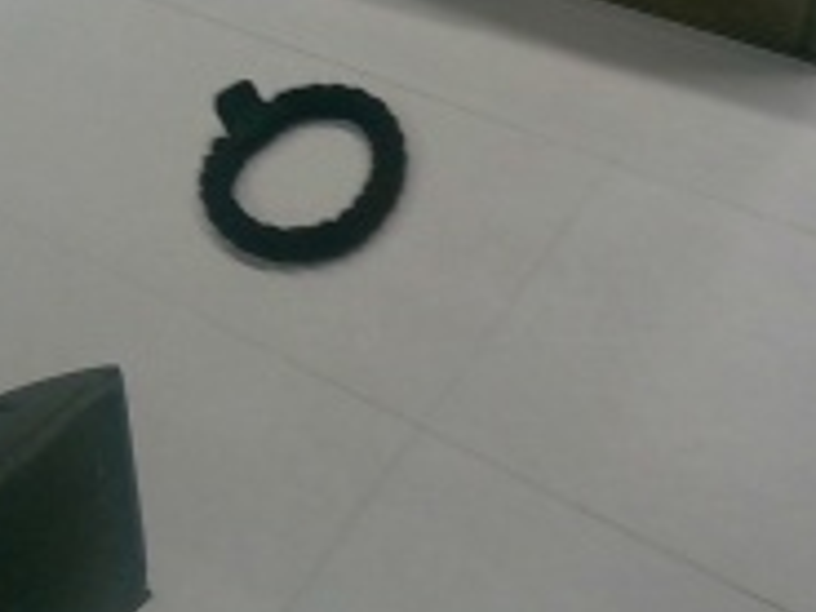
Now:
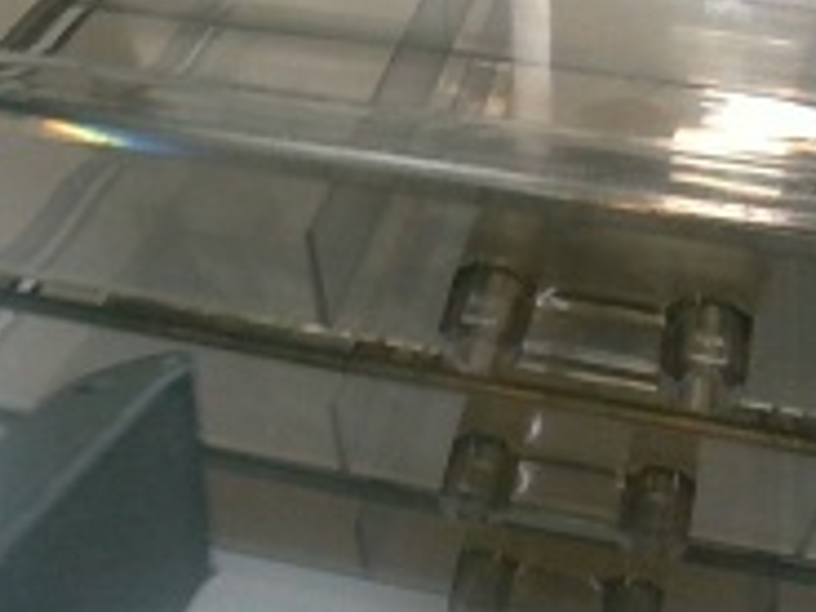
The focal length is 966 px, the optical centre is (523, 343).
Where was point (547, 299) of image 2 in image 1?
out of view
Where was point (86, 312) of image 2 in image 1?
out of view
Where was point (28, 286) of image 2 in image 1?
out of view
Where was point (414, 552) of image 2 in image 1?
out of view
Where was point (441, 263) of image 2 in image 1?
out of view
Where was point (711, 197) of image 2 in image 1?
out of view
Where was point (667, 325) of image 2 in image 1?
out of view
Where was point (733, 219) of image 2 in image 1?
out of view
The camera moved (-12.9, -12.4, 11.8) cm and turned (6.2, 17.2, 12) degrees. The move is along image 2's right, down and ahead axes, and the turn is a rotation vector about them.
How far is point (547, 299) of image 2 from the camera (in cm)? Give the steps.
Match in image 1: out of view, so can't triangulate
Depth ≈ 11.4 cm
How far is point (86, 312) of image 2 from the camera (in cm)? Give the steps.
Match in image 1: out of view, so can't triangulate
Depth ≈ 13.6 cm
